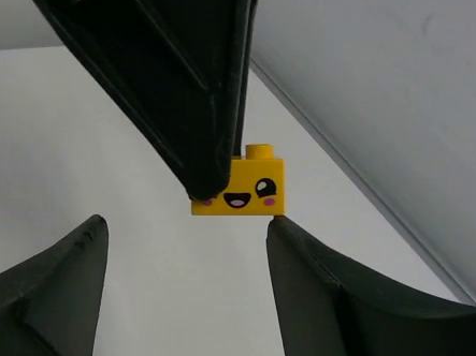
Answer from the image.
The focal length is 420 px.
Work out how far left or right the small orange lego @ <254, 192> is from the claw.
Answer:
Right by 22 mm
